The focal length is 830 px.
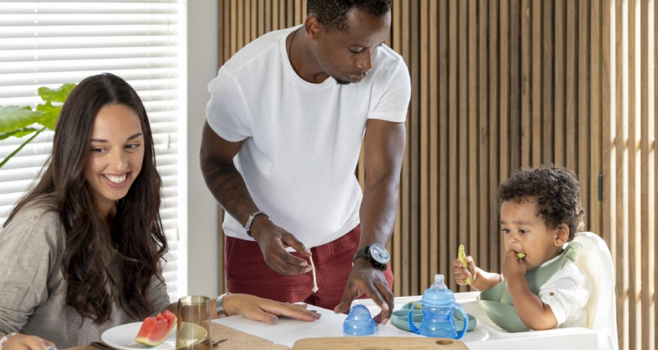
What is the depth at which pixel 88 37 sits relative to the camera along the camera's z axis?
4406mm

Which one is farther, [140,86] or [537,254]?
[140,86]

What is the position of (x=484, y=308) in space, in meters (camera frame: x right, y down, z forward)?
(0.49, 0.42, 2.63)

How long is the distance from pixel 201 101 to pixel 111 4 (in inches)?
28.3

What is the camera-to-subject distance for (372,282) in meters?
2.07

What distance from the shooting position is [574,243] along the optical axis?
2.68m

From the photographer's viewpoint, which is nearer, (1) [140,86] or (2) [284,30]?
(2) [284,30]

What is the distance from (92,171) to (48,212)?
15cm

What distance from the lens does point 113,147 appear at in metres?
2.11

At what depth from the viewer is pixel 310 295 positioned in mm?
2707

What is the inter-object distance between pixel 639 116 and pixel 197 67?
2.43 m

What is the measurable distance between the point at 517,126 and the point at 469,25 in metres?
0.50

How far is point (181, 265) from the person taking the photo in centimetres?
479

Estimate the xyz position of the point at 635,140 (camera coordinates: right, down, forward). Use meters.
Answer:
(1.19, -0.13, 3.27)

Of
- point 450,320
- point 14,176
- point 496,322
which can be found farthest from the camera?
point 14,176

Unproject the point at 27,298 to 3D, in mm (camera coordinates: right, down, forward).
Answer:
(-701, 287, 1922)

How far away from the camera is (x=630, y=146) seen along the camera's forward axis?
328cm

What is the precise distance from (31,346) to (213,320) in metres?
0.60

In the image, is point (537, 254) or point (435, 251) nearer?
point (537, 254)

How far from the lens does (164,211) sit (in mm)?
4734

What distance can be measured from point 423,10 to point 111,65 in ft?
5.67

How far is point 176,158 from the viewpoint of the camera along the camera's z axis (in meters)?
4.76

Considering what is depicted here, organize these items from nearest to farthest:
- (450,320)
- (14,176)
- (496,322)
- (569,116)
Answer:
1. (450,320)
2. (496,322)
3. (569,116)
4. (14,176)
